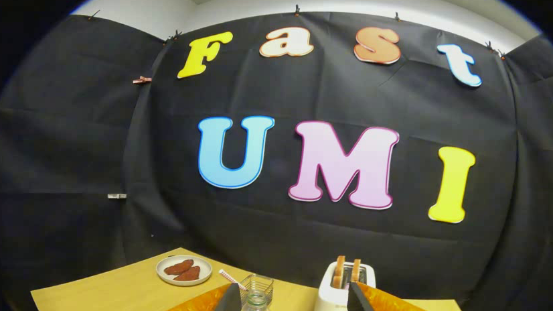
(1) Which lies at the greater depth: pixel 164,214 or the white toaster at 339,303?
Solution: pixel 164,214
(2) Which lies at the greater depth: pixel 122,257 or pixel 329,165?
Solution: pixel 122,257
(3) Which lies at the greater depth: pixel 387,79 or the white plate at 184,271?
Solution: pixel 387,79
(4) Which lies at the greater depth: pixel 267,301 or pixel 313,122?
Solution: pixel 313,122
